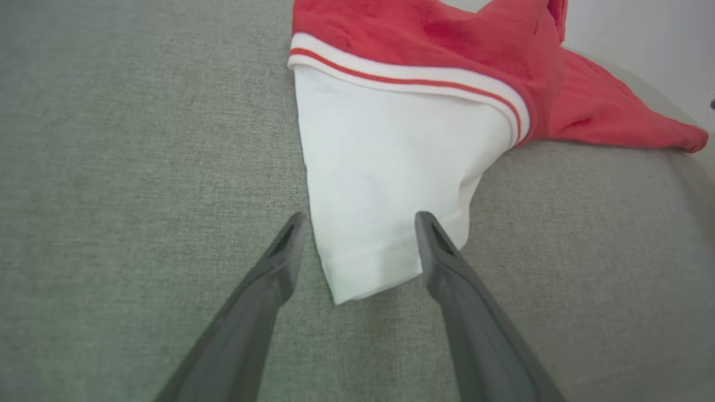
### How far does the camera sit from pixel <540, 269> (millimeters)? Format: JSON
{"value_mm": 130}

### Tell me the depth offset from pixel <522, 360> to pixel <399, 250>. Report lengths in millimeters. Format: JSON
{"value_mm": 55}

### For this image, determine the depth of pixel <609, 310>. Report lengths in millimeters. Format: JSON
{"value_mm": 129}

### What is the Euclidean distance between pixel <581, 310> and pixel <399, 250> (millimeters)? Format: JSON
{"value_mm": 99}

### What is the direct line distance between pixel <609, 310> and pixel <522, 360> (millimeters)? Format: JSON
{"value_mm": 122}

